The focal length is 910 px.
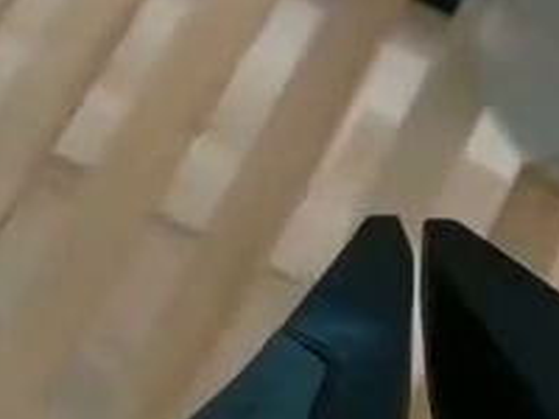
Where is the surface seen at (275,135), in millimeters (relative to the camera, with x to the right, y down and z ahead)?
(-1, -16, 199)

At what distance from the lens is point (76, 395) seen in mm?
193

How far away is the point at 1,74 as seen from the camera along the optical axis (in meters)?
0.21

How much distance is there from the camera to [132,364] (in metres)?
0.19

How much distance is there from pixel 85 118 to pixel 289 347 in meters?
0.14

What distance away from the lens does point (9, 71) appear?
21.0 cm

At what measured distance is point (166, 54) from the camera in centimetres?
20.3

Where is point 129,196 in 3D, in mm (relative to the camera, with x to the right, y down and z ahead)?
(-31, -3, 197)

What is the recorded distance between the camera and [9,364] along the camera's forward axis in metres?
0.19

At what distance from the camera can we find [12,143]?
7.90 inches

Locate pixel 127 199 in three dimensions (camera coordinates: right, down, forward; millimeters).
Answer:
(-32, -3, 197)

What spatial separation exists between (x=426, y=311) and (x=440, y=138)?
10.5 centimetres

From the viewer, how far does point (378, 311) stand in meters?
0.08

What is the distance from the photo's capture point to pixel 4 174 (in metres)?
0.20
